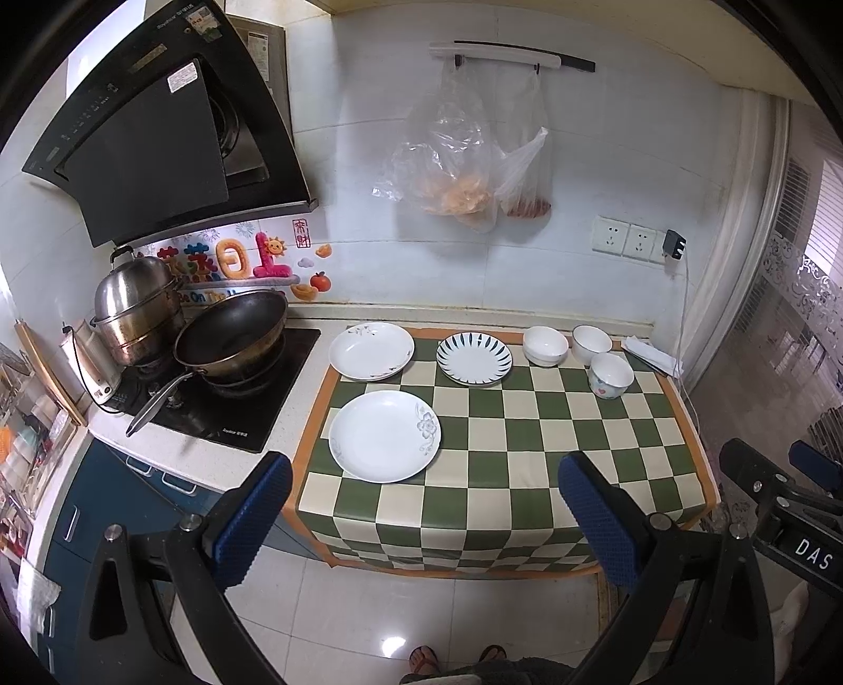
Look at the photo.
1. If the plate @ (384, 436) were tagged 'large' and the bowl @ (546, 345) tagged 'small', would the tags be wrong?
no
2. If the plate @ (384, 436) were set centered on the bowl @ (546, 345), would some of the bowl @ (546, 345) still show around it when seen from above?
no
